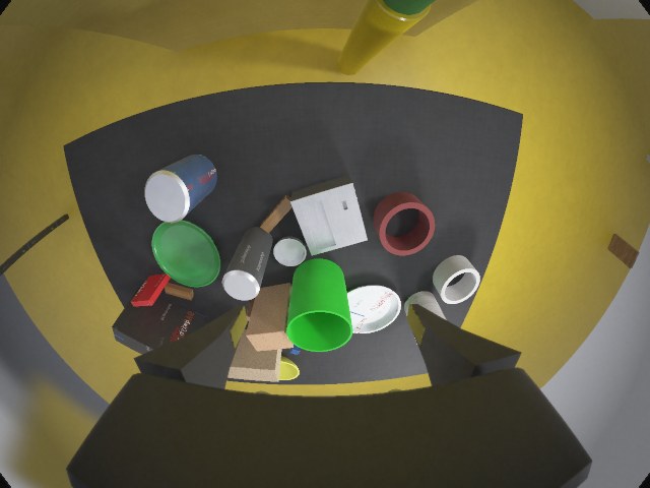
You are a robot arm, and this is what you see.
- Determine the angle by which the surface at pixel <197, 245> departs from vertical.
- 90 degrees.
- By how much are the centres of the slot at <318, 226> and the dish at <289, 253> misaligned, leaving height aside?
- 3 in.
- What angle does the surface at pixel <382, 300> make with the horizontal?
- 0 degrees.
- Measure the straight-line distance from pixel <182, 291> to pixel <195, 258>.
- 4 in.
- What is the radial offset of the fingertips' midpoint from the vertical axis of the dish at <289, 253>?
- 6 in.
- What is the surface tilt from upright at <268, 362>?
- 0 degrees.
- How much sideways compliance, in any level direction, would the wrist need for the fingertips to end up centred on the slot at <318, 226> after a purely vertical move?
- 3 in.
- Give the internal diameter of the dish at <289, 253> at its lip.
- 2 in.
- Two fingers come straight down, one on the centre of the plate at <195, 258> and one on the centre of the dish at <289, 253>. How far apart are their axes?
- 8 in.
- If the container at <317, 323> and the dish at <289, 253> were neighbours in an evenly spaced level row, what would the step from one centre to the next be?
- 3 in.
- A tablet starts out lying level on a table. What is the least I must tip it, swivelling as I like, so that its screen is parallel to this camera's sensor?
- 30 degrees.
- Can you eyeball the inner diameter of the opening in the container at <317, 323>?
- 4 in.
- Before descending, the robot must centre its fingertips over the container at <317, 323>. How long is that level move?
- 8 in.
